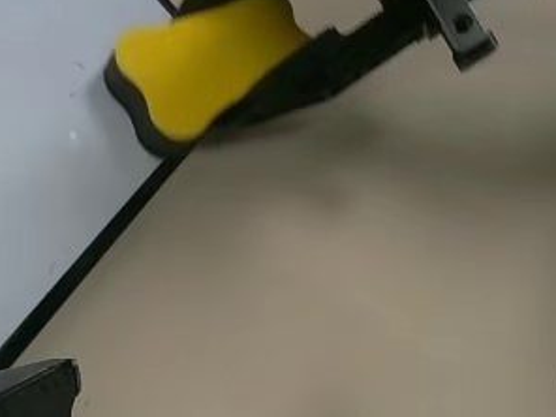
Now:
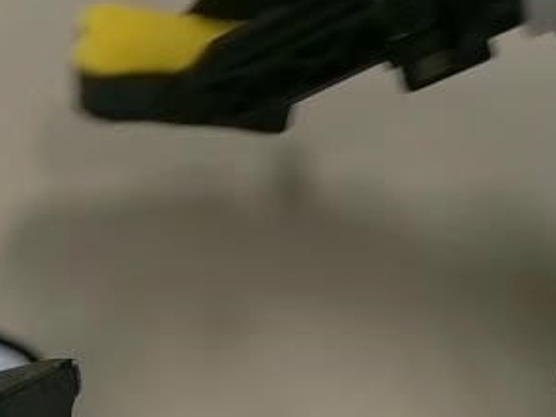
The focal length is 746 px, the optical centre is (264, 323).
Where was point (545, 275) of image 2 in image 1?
out of view
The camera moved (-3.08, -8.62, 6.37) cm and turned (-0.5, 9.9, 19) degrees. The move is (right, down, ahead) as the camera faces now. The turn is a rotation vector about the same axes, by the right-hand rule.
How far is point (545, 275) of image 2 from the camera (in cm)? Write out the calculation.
Match in image 1: out of view, so can't triangulate
Depth ≈ 23.3 cm
